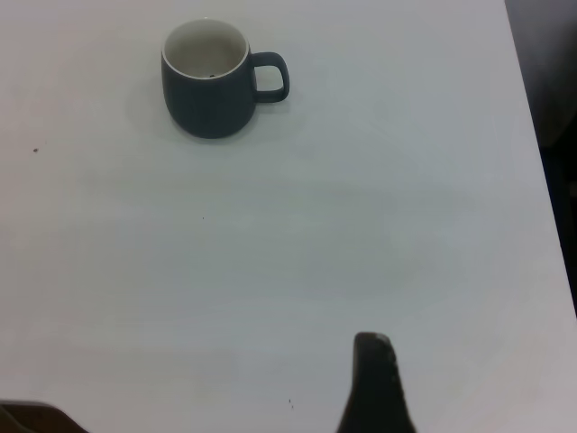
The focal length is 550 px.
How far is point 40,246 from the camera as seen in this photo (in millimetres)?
503

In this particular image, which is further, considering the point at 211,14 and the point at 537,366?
the point at 211,14

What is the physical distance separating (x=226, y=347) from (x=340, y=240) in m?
0.144

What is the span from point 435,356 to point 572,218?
0.452 metres

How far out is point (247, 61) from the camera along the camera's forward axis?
518 millimetres

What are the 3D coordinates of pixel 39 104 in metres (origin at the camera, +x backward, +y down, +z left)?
(-0.582, -0.123, 0.257)

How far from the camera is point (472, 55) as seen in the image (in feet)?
2.076

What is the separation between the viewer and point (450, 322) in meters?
0.478

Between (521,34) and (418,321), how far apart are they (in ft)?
2.180

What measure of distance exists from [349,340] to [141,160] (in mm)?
270

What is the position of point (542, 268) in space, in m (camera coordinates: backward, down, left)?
(-0.505, 0.043, -0.236)

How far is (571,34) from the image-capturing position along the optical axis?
91.5cm

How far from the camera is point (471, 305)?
48.7 cm

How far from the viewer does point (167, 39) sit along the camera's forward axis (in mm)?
525

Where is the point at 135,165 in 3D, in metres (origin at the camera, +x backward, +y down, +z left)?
(-0.548, -0.056, 0.147)

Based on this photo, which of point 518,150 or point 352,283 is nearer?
point 352,283

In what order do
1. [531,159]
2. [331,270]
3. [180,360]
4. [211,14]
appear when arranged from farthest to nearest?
[211,14] → [531,159] → [331,270] → [180,360]

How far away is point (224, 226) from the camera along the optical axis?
0.518 m

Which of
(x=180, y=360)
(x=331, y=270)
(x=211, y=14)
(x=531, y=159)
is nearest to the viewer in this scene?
(x=180, y=360)

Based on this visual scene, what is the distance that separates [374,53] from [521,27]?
1.401 ft

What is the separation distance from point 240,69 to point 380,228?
19.9 centimetres

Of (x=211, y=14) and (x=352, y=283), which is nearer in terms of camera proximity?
(x=352, y=283)

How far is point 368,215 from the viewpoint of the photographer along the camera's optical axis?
1.732 ft
